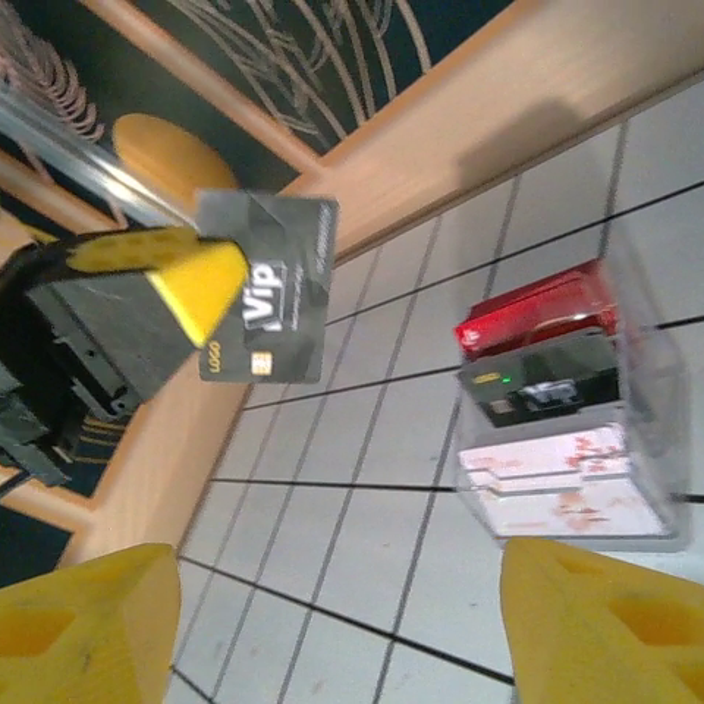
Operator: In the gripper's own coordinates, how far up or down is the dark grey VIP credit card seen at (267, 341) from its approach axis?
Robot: Move the gripper 3.1 centimeters down.
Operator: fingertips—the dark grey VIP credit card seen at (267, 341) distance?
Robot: The gap is 16.2 centimeters.
